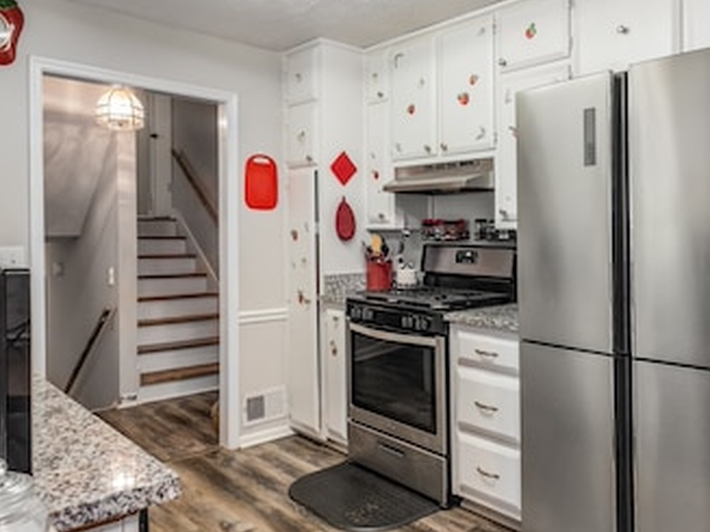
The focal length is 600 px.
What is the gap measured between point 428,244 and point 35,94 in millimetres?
2222

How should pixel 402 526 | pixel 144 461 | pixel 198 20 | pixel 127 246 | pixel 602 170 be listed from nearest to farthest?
pixel 144 461, pixel 602 170, pixel 402 526, pixel 198 20, pixel 127 246

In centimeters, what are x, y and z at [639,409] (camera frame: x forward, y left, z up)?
(196, -98, -49)

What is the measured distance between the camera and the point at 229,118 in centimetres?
382

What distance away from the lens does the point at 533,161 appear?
7.55ft

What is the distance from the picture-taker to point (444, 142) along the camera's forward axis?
3365mm

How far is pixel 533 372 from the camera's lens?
2.32 meters

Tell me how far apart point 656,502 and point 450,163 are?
2054 mm

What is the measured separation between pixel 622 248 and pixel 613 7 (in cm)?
119

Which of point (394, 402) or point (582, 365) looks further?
point (394, 402)

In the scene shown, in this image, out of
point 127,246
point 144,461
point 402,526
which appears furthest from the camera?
point 127,246

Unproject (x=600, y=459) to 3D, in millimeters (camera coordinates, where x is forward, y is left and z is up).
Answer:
(2086, -890, -691)

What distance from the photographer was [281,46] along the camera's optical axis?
3.90m

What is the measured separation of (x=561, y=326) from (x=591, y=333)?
133mm

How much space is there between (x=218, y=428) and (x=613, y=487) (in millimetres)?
2901

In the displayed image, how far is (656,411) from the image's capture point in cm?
191

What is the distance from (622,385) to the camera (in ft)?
6.64

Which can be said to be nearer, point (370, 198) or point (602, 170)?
point (602, 170)

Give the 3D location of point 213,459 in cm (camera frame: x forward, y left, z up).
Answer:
(375, 80, -113)

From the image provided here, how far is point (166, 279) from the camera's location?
589 cm

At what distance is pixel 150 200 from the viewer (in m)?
6.95

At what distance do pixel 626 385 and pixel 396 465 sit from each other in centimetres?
152

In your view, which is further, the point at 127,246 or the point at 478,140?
the point at 127,246
